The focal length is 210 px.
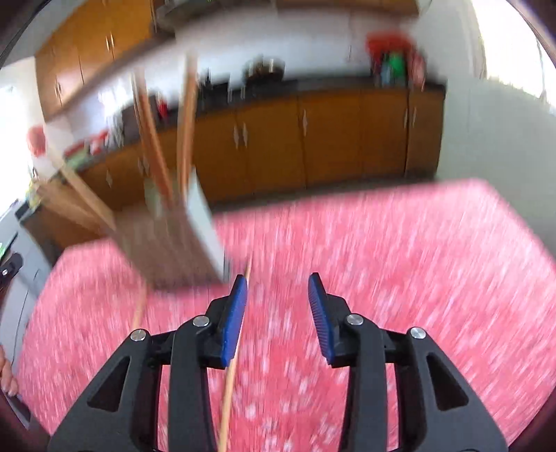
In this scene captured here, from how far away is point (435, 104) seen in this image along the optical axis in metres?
1.07

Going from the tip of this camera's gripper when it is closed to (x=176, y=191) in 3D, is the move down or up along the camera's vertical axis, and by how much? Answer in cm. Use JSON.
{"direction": "up", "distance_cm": 6.8}

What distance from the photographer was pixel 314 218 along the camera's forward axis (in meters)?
0.37

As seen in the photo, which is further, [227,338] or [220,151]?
[220,151]

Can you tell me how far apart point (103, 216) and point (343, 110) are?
1.36 m

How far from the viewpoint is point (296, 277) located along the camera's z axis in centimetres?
27.9

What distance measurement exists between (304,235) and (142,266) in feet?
0.81

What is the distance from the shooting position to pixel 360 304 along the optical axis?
23.0cm

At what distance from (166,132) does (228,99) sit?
1.524 ft

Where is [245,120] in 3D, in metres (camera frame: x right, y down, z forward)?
(-0.196, -0.643, 1.189)

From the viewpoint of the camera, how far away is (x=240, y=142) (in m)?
1.28

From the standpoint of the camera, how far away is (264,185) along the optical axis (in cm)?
149.4

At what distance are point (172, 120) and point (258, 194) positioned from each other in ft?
2.73

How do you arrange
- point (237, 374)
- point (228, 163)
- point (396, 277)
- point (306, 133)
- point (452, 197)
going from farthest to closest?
point (228, 163) > point (306, 133) > point (452, 197) > point (396, 277) > point (237, 374)

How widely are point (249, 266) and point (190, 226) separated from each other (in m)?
0.12

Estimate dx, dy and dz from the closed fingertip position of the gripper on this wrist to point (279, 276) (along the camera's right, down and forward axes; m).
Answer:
(0.002, 0.032, 0.156)

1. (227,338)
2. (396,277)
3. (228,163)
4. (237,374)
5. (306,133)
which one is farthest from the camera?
(228,163)

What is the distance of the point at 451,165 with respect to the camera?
121.1 cm

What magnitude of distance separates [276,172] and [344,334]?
142.1cm

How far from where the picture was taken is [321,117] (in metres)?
1.20

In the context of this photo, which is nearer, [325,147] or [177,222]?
[177,222]

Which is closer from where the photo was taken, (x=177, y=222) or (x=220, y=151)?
(x=177, y=222)

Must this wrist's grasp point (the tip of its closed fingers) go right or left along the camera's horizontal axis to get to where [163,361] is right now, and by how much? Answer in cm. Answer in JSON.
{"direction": "left", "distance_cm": 4.6}

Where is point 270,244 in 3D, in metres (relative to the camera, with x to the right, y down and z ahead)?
(-0.012, 0.030, 0.336)

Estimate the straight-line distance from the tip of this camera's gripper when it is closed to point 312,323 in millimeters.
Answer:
126

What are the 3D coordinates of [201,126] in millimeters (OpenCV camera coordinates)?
(-479, -623, 1186)

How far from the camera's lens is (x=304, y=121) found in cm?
121.2
